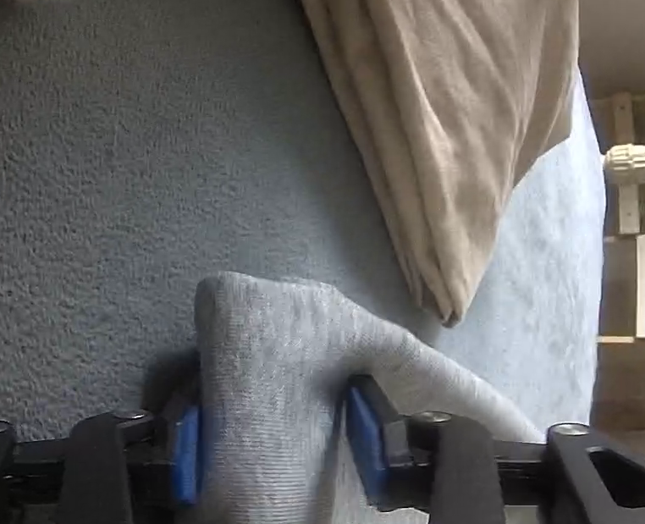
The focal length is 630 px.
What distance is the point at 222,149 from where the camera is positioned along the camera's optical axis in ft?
0.601

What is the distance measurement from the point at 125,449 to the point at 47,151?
0.069m

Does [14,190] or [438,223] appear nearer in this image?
[14,190]

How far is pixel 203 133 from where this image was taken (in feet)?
0.579

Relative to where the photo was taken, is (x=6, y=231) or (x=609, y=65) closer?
(x=6, y=231)

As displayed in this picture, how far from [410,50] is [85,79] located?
5.04 inches

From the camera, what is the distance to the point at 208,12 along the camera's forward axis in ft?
0.587

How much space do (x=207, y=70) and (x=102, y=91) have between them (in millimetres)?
41

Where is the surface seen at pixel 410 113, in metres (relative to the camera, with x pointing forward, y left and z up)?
(0.236, -0.034, 0.056)

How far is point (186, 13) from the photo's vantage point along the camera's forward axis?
171 mm

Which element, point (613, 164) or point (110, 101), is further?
point (613, 164)

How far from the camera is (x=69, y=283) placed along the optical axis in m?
0.136

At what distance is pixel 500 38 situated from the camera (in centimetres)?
26.6

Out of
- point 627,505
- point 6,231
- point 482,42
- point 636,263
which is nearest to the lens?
point 627,505

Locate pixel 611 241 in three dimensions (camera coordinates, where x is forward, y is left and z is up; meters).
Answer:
(1.643, -0.802, 0.051)

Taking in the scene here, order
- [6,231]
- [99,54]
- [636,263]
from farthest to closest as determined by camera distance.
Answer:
1. [636,263]
2. [99,54]
3. [6,231]

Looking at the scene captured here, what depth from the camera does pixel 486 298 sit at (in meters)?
0.408

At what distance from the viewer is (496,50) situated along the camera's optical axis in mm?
267

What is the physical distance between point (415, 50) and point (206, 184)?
103 mm

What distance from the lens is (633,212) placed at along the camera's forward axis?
1.602 meters

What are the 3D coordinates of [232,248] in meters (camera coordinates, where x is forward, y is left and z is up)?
(0.186, 0.026, 0.004)

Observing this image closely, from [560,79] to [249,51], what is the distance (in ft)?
0.694

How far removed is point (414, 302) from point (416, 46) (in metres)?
0.122
